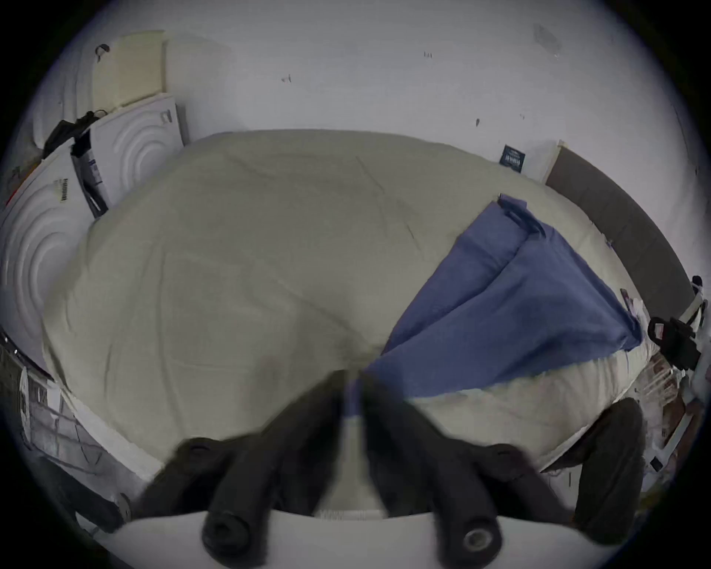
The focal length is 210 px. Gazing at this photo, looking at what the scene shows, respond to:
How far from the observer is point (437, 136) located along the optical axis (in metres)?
0.842

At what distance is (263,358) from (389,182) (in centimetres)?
37.2

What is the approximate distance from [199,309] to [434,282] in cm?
25.7

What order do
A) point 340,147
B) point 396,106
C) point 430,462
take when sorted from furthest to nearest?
point 396,106
point 340,147
point 430,462

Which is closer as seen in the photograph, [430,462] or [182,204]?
[430,462]

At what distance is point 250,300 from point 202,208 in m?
0.238

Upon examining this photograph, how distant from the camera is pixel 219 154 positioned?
488mm

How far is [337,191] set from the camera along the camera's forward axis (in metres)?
0.330

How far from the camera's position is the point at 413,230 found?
282 mm

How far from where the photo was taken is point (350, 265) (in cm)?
23.0

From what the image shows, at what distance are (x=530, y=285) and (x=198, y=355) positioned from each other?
390 mm

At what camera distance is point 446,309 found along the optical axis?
20.5 centimetres

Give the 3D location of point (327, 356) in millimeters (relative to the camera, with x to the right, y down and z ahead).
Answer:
(-24, 60, 168)

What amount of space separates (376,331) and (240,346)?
0.123 metres

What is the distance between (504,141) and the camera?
798 millimetres

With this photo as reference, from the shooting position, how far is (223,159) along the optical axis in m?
0.447

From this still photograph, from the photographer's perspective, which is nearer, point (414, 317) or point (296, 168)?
point (414, 317)

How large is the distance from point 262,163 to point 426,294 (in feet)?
1.518

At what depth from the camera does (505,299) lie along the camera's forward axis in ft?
0.659

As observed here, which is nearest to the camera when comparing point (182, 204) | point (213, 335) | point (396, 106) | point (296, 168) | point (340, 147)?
point (213, 335)

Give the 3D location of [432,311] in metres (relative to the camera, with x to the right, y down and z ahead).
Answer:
(0.077, 0.027, 0.203)

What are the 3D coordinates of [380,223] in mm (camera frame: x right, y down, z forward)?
(34, -86, 283)

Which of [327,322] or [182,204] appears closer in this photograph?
[327,322]
